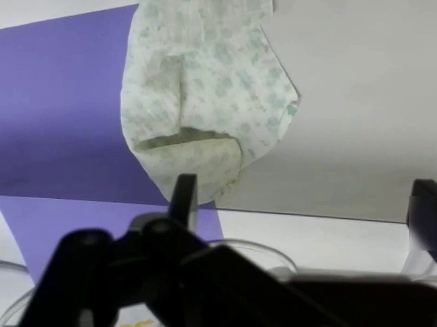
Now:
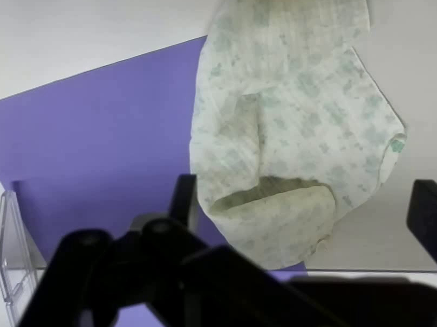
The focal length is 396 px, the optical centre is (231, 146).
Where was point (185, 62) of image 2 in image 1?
[119, 25]
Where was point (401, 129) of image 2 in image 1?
[295, 97]
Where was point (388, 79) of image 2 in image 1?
[287, 56]
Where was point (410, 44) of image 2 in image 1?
[305, 29]
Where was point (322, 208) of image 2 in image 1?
[229, 156]
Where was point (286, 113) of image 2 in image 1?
[205, 75]
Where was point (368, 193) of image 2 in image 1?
[268, 148]
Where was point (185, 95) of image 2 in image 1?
[121, 52]
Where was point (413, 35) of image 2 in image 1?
[308, 22]
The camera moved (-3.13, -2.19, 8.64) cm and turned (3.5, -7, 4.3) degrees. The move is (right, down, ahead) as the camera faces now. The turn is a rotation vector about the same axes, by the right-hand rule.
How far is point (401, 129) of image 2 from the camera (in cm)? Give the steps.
Match in image 1: (295, 97)
Lens distortion: small
With the camera's turn undone = (295, 97) rotated by (-3.5, 7, -4.3) degrees = (342, 114)
Disparity in x = 342 − 401 = -59 px
Pixels from centre = 342 − 231 = 111 px
Depth = (focal length × move right − pixels from centre × move ahead) ÷ disparity = (396 × (-3.13) − 111 × 8.64) ÷ (-59) = (-1239.48 − 959.04) ÷ (-59) = -2198.52 ÷ (-59) = 37.3 cm
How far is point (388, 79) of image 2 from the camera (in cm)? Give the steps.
Match in image 1: (287, 56)
Lens distortion: small
With the camera's turn undone = (287, 56) rotated by (-3.5, 7, -4.3) degrees = (330, 73)
Disparity in x = 330 − 388 = -58 px
Pixels from centre = 330 − 231 = 99 px
Depth = (focal length × move right − pixels from centre × move ahead) ÷ disparity = (396 × (-3.13) − 99 × 8.64) ÷ (-58) = (-1239.48 − 855.36) ÷ (-58) = -2094.84 ÷ (-58) = 36.1 cm
